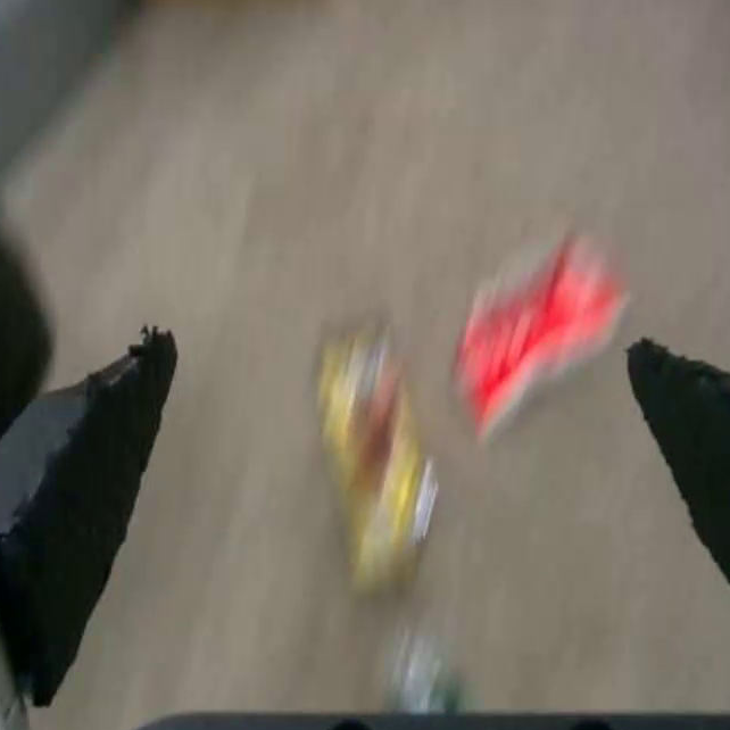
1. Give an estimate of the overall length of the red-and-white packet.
6.4 in
